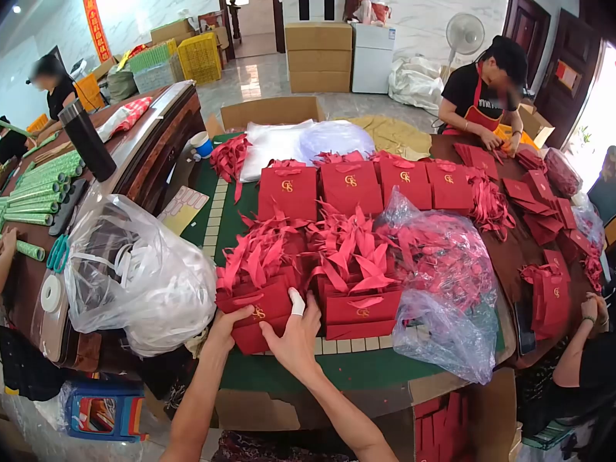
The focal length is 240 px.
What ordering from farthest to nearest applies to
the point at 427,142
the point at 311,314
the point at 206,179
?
the point at 427,142 > the point at 206,179 > the point at 311,314

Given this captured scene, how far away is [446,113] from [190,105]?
1038mm

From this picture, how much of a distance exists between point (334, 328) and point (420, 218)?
28.9 centimetres

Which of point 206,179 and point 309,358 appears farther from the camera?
point 206,179

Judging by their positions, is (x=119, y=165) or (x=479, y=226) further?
(x=479, y=226)

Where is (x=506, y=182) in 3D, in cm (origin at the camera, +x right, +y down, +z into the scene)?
(81.4, -19.5, 70.1)

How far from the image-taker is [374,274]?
0.40 meters

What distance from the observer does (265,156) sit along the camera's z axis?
718 millimetres

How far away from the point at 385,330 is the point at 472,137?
92.2 centimetres

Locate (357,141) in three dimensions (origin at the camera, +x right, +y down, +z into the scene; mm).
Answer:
(163, -294, 735)

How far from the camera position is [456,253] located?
433 mm

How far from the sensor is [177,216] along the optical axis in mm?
643

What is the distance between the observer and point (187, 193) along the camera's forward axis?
68.6 centimetres

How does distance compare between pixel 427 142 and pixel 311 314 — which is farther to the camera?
pixel 427 142

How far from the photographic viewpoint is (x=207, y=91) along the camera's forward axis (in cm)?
201.1

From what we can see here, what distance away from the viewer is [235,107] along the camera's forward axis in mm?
1162

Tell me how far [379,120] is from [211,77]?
7.256ft

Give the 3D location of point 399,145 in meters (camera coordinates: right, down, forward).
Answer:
(0.334, -0.311, 0.780)

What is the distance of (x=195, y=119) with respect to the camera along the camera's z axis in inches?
29.15

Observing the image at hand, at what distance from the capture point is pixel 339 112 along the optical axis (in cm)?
180.5

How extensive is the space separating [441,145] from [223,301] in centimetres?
94.1

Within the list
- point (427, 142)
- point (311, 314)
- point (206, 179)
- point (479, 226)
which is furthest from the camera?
point (427, 142)

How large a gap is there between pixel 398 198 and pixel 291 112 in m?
0.92
